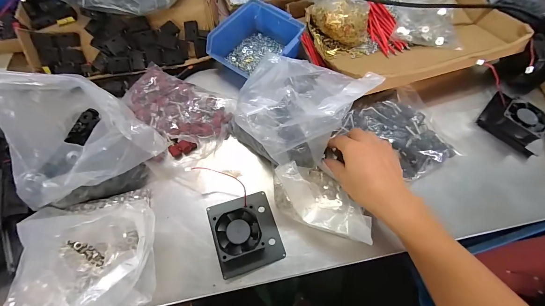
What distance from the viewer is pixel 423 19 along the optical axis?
496 mm

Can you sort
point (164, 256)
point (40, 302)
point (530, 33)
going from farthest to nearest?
point (530, 33) → point (164, 256) → point (40, 302)

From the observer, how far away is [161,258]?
14.83 inches

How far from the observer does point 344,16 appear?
454mm

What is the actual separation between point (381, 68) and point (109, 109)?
43.1 centimetres

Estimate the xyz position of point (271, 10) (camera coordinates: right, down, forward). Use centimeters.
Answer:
(-0.1, -25.4, 46.6)

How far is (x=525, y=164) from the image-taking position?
411 millimetres

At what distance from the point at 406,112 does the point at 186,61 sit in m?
0.393

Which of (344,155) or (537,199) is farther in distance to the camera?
(537,199)

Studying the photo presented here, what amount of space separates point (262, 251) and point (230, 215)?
67 millimetres

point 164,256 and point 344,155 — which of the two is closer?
point 344,155

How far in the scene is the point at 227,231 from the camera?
342 millimetres

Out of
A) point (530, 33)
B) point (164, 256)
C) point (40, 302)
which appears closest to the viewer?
point (40, 302)

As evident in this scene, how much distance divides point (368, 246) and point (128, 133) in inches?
14.29

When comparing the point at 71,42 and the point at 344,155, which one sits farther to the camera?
the point at 71,42

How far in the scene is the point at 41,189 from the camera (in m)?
0.310

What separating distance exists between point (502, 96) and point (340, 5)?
1.034 feet

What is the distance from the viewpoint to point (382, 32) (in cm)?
48.5

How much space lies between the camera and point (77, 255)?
33.8 centimetres

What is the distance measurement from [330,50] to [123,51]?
373 mm

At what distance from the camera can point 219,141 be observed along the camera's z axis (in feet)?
1.359

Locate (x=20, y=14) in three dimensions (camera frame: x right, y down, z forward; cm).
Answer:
(-41.7, -22.9, 43.1)

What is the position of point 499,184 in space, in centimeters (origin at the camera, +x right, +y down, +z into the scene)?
(35.6, 5.0, 40.9)
